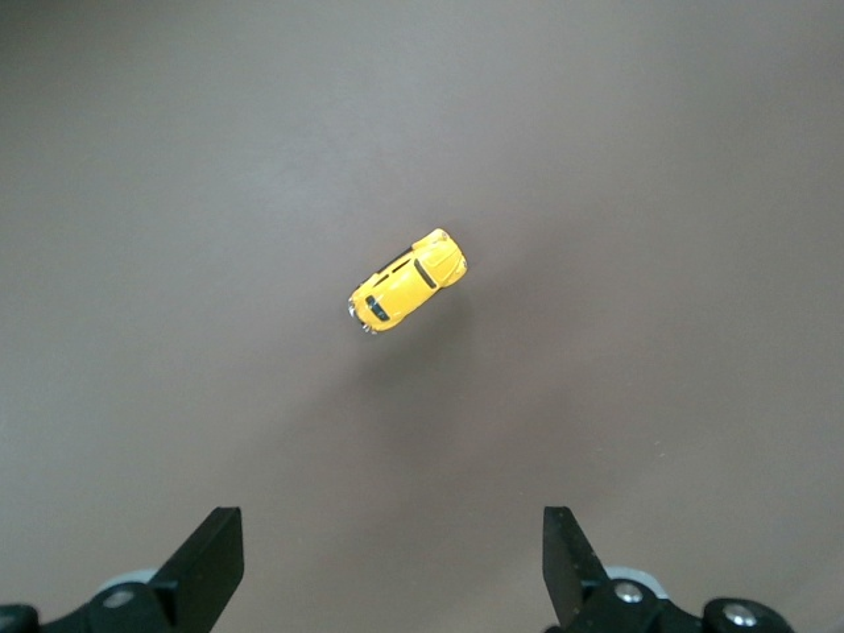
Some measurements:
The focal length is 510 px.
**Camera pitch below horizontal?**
78°.

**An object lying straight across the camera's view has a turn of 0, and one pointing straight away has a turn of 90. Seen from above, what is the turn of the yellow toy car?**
35°.

